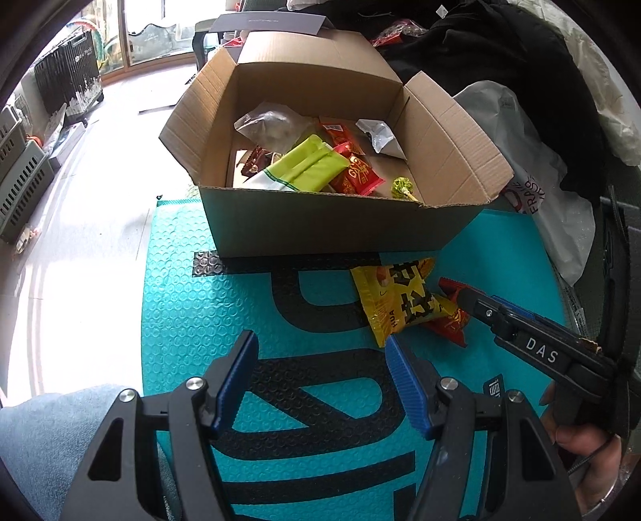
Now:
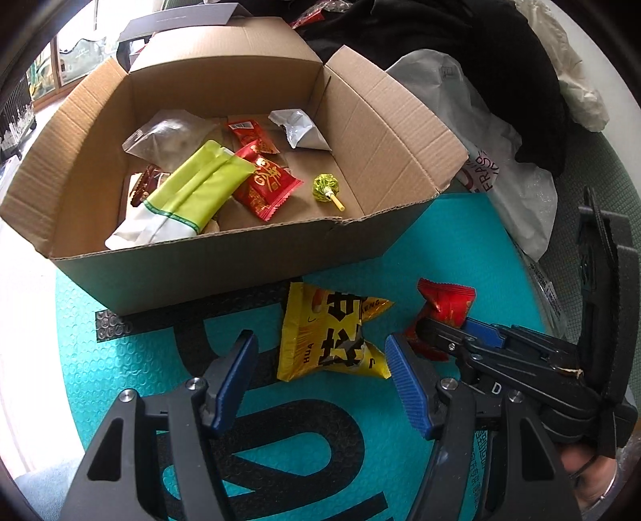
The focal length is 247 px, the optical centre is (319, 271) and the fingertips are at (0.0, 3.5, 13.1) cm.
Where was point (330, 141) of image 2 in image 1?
[406, 152]
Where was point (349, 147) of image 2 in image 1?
[422, 159]
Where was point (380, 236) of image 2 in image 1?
[443, 229]
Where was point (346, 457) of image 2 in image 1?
[393, 407]
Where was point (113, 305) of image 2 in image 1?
[224, 244]
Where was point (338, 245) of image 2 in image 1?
[411, 229]
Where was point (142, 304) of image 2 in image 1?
[248, 248]
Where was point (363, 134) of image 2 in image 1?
[434, 150]
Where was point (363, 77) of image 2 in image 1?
[437, 101]
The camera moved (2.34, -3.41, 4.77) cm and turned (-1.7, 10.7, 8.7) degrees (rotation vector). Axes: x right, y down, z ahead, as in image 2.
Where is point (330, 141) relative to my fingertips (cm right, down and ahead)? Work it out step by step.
In image 1: (406, 152)
Lens distortion: too large to triangulate
Estimated depth ≈ 25.8 cm
Right of the camera ≈ 1.3 cm
Down from the camera ≈ -15.1 cm
From the fingertips = (right, down, depth) − fingertips = (1.3, -15.1, 25.8) − (0.0, 3.5, 13.1) = (1.3, -18.6, 12.7) cm
Would closing now pinch that exact spot? no
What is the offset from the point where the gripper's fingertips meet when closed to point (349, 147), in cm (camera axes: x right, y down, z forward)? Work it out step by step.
In image 1: (422, 159)
Lens distortion: too large to triangulate
Estimated depth ≈ 23.2 cm
Right of the camera ≈ 3.1 cm
Down from the camera ≈ -12.9 cm
From the fingertips = (right, down, depth) − fingertips = (3.1, -12.9, 23.2) − (0.0, 3.5, 13.1) = (3.1, -16.4, 10.1) cm
Would closing now pinch that exact spot? no
